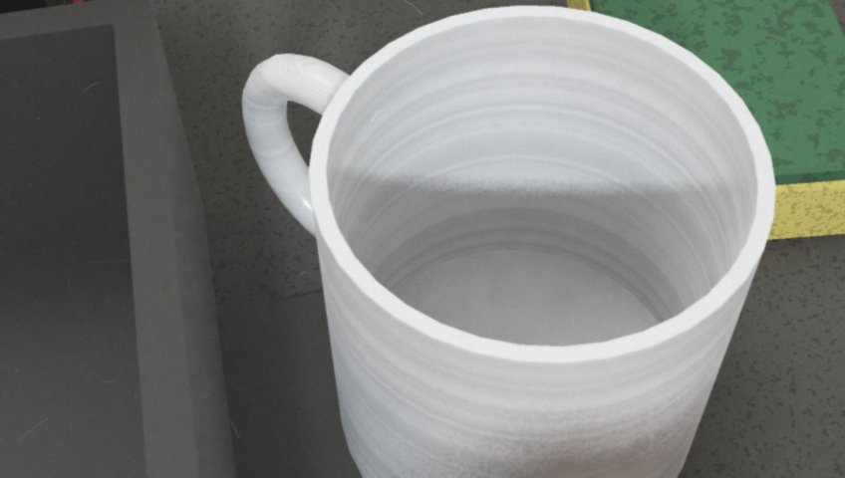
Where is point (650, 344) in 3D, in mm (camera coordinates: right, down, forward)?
(37, 17, 193)

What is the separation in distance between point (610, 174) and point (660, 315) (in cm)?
4.0

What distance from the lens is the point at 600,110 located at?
0.256 meters

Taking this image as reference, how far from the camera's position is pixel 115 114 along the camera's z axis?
10.83 inches

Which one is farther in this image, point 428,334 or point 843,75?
point 843,75

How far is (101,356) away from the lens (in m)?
0.288

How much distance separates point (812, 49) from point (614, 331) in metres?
0.094

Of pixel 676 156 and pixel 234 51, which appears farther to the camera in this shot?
pixel 234 51

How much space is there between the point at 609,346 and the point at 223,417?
0.105 meters

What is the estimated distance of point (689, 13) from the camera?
0.320 meters

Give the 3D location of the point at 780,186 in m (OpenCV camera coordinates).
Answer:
(0.088, -0.013, 0.293)

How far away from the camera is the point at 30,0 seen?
0.938 feet

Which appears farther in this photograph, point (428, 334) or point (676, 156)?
point (676, 156)

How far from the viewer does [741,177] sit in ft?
0.735

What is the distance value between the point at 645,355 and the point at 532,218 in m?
0.101

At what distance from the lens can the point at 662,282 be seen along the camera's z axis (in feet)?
0.915

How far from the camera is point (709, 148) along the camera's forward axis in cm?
23.6
